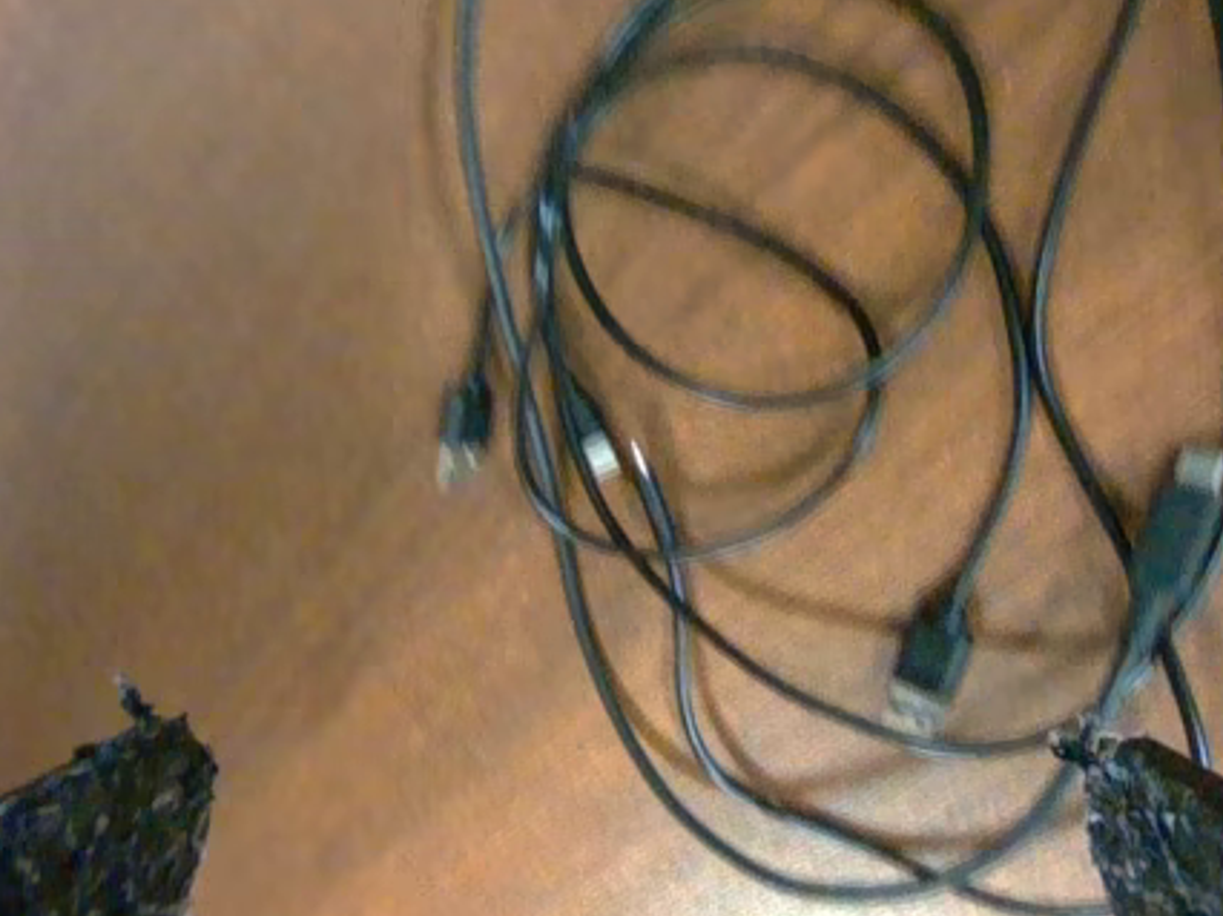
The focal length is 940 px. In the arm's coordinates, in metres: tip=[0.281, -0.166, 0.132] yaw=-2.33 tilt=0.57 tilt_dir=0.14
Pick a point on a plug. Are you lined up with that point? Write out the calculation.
Plug: at (934, 644)
Going straight down, the gripper lands at: (932, 539)
Gap right in the picture ≈ 0.002 m
Gap up in the picture ≈ -0.023 m
Picture right, in the arm's axes = (cos(yaw), sin(yaw)) = (cos(-2.33), sin(-2.33)) = (-0.688, -0.725)
Picture up, in the arm's axes = (-sin(yaw), cos(yaw)) = (0.725, -0.688)
Move = gap right · picture right + gap up · picture up = 0.002 · (-0.688, -0.725) + (-0.023) · (0.725, -0.688) = (-0.018, 0.014) m
New position = tip + move = (0.281, -0.166) + (-0.018, 0.014) = (0.263, -0.152) m
Length of the move = √((-0.018)² + 0.014²) = 0.023 m
Lined up (within 0.02 m)? 0.023 ≥ 0.02, so no
